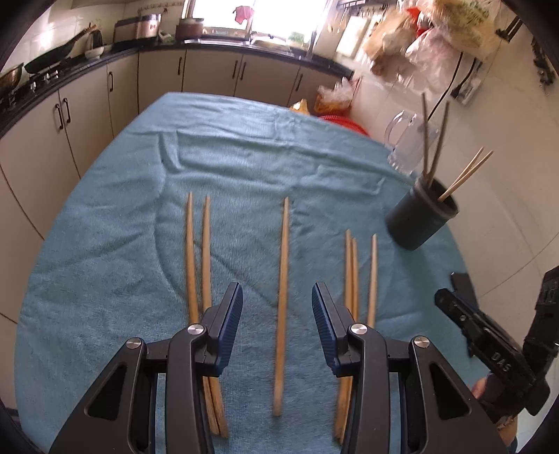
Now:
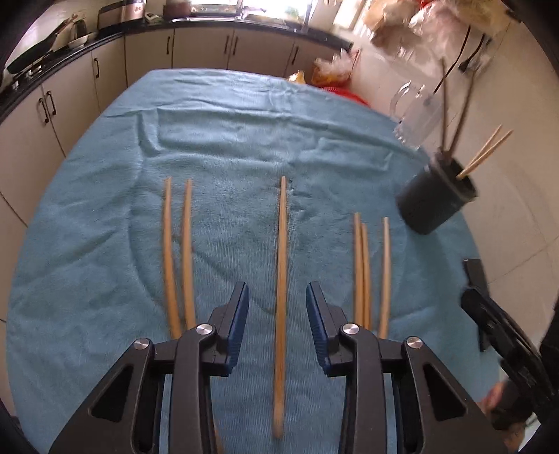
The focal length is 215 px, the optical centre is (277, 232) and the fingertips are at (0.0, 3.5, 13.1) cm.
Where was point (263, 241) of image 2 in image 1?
[268, 249]
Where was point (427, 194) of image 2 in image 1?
[411, 214]
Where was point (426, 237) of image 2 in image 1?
[413, 252]
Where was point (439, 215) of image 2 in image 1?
[423, 232]
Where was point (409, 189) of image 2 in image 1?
[396, 210]
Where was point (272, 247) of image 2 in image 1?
[275, 255]
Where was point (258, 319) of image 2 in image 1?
[263, 311]
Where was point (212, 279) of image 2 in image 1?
[226, 277]
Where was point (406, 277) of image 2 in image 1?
[393, 286]
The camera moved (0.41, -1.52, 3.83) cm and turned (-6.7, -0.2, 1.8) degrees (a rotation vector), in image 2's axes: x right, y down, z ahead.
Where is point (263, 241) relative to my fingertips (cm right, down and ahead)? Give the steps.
Same point in image 1: (268, 249)
Lens distortion: small
Without the rotation = (268, 249) rotated by (6.7, 0.2, -1.8) degrees = (269, 224)
Parallax in y = 224 - 241 = -17 px
Pixels from centre = 224 - 232 = -8 px
Depth = (focal length * move down - pixels from centre * move ahead) / parallax = (215 * (-1.52) - (-8) * 3.83) / (-17) = (-326.8 - (-30.64)) / (-17) = -296.16 / (-17) = 17.4 cm
Right of the camera = (x - centre x) * depth / focal length = (263 - 277) * 17.4 / 215 = -1.1 cm
Down from the camera = (y - centre y) * depth / focal length = (241 - 232) * 17.4 / 215 = 0.7 cm
Offset = (right, down, depth) - fingertips = (-1.1, 0.7, 17.4) - (0.0, 3.5, 13.1) = (-1.1, -2.8, 4.3) cm
Between the fingers? no
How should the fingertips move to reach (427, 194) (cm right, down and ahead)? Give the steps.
Same point in image 1: (411, 214)
Lens distortion: too large to triangulate
Depth by eye: about 21.3 cm
Right of the camera: about 18.2 cm
Down from the camera: about -4.7 cm
Offset = (right, down, depth) - fingertips = (18.2, -4.7, 21.3) - (0.0, 3.5, 13.1) = (18.2, -8.2, 8.2) cm
Between the fingers? no
